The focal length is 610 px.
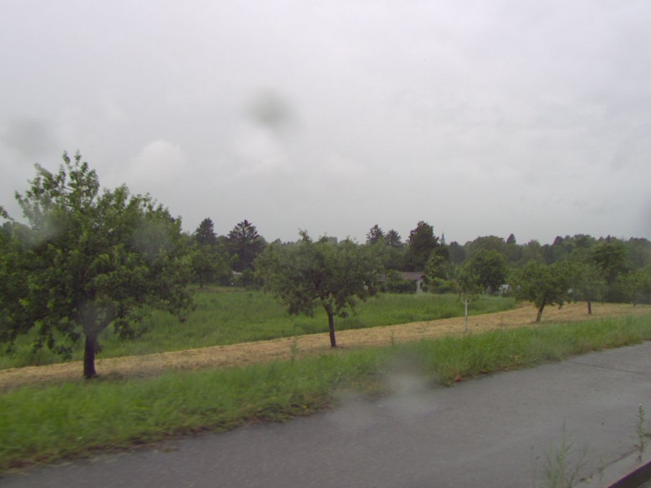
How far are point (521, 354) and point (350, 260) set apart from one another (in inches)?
635

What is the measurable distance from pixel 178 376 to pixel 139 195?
5281mm

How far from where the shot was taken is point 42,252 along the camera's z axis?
48.2ft

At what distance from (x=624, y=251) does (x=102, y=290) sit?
70652 millimetres

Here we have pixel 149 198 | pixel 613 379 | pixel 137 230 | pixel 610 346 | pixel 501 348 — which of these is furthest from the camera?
pixel 149 198

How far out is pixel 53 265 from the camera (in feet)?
45.1

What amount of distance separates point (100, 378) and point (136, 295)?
3.43 meters

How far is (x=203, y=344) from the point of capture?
3377 cm

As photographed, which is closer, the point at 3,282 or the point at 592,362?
the point at 592,362

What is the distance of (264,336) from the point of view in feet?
124

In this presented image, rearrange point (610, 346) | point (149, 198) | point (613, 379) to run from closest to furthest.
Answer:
point (613, 379)
point (610, 346)
point (149, 198)

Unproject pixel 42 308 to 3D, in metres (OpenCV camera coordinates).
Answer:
(-7.05, 1.54, 14.43)

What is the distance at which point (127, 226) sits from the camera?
15.7 metres

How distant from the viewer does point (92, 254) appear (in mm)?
14543

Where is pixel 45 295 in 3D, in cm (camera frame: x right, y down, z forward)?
(-666, 117, 1374)

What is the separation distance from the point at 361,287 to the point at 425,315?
1086 inches

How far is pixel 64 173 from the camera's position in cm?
1621

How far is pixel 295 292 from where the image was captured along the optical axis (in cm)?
2418

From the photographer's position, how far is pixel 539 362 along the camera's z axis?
8.88m

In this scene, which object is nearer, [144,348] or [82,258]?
[82,258]

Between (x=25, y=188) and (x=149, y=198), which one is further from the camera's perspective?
(x=149, y=198)

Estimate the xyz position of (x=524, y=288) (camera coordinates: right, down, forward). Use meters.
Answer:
(13.21, 2.96, 43.64)

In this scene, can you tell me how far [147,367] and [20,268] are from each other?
642 centimetres
